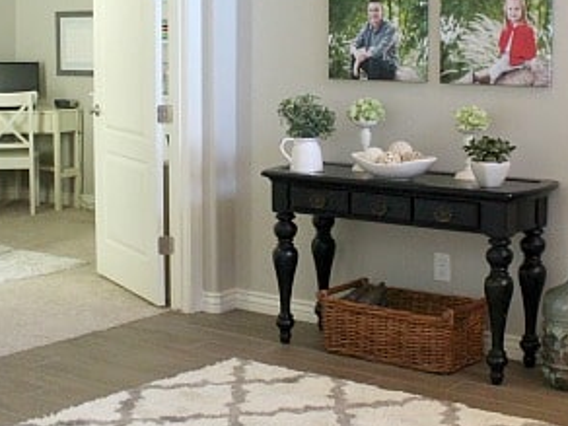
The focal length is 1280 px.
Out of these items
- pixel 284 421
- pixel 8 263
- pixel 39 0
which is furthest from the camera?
pixel 39 0

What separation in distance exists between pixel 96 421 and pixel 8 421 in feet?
0.98

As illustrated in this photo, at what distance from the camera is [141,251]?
604 cm

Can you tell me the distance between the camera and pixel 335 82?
5440 mm

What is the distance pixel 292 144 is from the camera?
5245 mm

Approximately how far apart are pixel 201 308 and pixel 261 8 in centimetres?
138

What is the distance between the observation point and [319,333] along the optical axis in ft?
17.8

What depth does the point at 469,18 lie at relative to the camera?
16.4 feet

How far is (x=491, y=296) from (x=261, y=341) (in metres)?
1.08

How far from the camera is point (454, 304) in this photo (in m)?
5.10

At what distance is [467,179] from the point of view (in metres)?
4.87

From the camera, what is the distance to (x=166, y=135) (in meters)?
5.75

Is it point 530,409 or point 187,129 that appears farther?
point 187,129

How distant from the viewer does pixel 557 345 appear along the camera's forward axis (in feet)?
15.1

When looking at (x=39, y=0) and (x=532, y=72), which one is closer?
(x=532, y=72)

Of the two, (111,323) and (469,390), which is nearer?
(469,390)

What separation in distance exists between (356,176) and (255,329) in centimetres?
88

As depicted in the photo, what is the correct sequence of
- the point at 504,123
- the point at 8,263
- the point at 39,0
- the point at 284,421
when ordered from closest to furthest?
the point at 284,421, the point at 504,123, the point at 8,263, the point at 39,0

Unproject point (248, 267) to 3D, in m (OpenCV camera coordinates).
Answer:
(-0.16, 0.25, 5.86)

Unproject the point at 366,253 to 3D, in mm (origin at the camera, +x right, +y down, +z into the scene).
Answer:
(352, 172, 5485)

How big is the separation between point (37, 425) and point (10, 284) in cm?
232

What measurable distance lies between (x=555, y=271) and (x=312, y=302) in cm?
116

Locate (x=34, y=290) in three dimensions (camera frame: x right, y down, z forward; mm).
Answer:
(-1223, 379, 6272)
